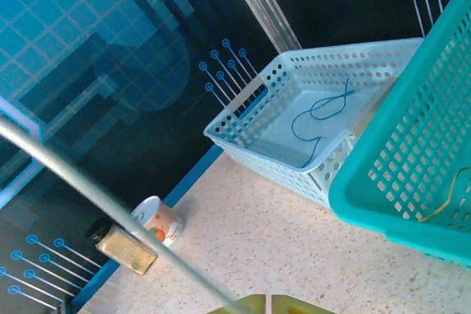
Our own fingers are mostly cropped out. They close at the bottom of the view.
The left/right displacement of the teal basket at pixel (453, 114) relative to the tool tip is 0.18 m to the right.
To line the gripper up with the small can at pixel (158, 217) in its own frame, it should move 0.17 m to the left and 0.19 m down.
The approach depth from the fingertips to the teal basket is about 0.24 m.
